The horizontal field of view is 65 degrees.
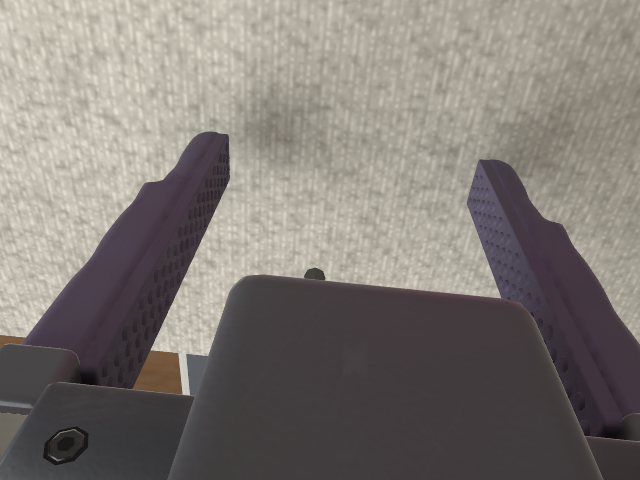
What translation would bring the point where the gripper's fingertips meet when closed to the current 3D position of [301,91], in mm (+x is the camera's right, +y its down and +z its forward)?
(-17, -27, 4)

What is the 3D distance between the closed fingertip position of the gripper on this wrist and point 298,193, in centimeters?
3.1

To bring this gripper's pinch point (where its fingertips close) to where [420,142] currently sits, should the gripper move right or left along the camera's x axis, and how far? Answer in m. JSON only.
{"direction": "right", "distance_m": 0.026}

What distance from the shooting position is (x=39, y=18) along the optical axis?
16.3 centimetres

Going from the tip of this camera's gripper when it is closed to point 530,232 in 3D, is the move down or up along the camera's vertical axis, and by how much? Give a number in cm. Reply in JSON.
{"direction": "down", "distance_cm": 2.2}

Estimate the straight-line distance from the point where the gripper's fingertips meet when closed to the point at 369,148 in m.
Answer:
0.02

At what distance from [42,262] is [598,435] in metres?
0.22

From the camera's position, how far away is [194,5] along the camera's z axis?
0.16 m

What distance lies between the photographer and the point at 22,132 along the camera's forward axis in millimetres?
185

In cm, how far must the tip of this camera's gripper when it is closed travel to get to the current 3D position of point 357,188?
2.3

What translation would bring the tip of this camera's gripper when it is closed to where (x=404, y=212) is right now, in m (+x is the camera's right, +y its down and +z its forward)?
(0.022, 0.013, 0.026)

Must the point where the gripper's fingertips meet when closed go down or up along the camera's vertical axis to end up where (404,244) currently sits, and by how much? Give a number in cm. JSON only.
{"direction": "down", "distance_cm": 2.6}

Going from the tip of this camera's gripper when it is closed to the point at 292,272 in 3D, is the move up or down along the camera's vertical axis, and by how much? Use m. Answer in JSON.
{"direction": "down", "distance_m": 0.038}

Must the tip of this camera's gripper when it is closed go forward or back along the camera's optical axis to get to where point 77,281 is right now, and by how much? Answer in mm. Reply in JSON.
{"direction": "back", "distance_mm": 71}

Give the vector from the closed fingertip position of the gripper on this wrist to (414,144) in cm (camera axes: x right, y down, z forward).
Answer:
(2.4, -1.0, 1.1)

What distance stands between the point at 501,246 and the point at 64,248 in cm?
17.6

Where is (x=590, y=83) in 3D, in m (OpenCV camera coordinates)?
(0.089, -0.051, 0.163)

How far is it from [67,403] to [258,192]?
0.447 ft

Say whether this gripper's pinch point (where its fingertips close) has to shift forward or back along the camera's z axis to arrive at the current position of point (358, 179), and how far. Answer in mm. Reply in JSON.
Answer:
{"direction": "forward", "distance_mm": 20}

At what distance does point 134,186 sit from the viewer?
0.19m
